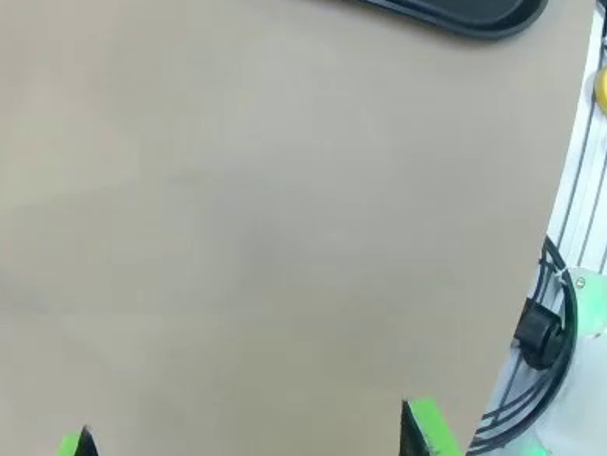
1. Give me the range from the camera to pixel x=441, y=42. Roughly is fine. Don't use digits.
Three hundred fifty-three millimetres
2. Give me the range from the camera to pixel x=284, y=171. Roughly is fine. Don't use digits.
Three hundred fifty-four millimetres
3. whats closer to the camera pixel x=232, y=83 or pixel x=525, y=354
Pixel x=232, y=83
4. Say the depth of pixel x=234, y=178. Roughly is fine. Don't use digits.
Three hundred fifty-three millimetres
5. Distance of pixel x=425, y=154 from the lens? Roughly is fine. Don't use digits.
Three hundred fifty-five millimetres
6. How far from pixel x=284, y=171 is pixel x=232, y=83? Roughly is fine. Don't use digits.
Sixty-six millimetres
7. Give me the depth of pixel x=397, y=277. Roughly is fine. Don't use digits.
Three hundred fifty-seven millimetres
